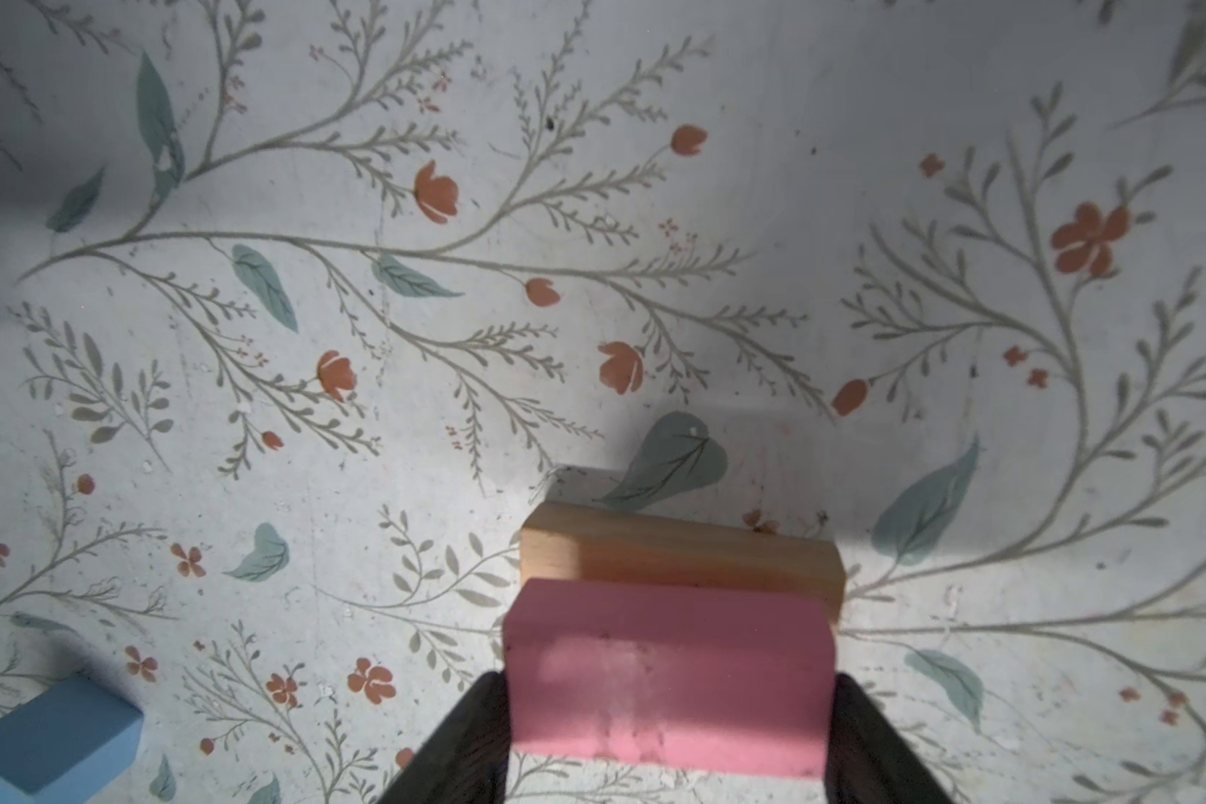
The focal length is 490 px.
**What depth would a depth sensor at the camera report for the pink bar at pixel [648, 673]?**
8.8 centimetres

**So how long's the pink bar at pixel [648, 673]?**
5.9 centimetres

